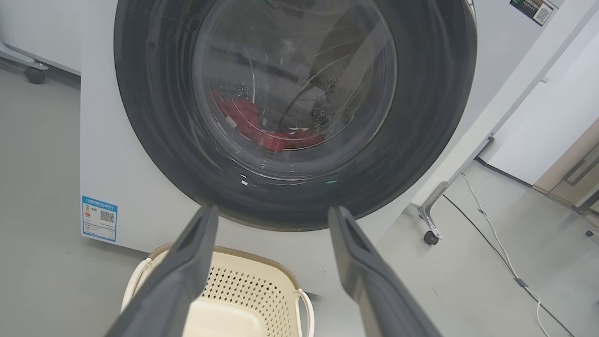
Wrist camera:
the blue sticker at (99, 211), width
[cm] Roughly 6.8 centimetres
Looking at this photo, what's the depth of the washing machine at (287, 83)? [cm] Roughly 46.2 centimetres
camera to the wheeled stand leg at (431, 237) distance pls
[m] Roughly 1.178 metres
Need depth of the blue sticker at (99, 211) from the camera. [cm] Roughly 52.0 centimetres
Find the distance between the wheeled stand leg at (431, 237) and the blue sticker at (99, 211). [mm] Roughly 1203 millimetres
